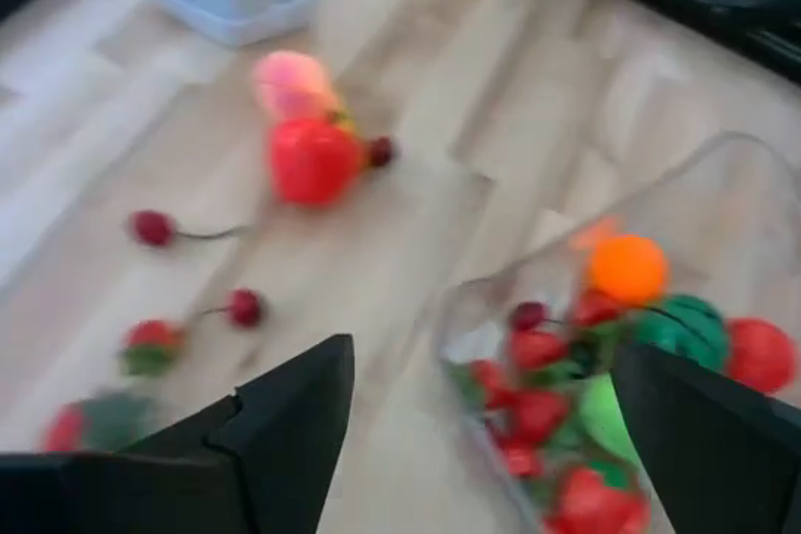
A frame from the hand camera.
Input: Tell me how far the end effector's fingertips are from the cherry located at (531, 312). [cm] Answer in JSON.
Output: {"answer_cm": 21.3}
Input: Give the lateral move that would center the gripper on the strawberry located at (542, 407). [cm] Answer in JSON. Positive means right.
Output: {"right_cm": 4.9}
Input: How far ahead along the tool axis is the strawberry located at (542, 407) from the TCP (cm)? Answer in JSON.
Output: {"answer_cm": 14.3}
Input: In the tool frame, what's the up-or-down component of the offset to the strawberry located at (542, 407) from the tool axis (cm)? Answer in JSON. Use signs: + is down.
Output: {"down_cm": 11.6}
